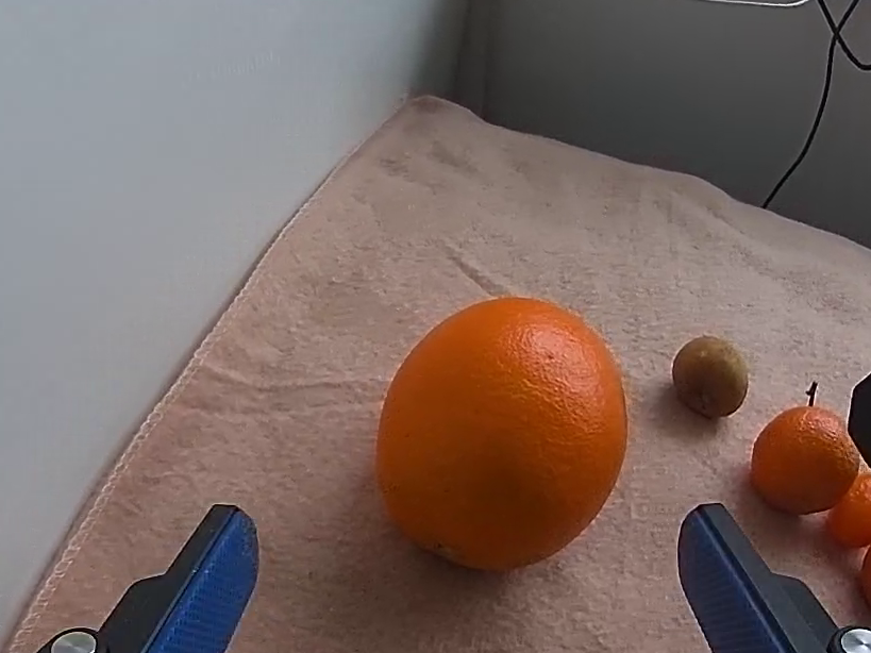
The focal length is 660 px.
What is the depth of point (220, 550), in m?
0.098
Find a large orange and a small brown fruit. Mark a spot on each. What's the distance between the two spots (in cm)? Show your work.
Large orange: at (501, 445), depth ≈ 14.1 cm
Small brown fruit: at (707, 372), depth ≈ 21.6 cm
Offset in the image plane ≈ 7.7 cm
Depth offset = 21.6 - 14.1 = 7.5 cm
Total distance = √(offset in the image plane² + depth offset²) = √(7.7² + 7.5²) = 10.7 cm
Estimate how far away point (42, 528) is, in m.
0.130
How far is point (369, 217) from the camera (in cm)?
27.0
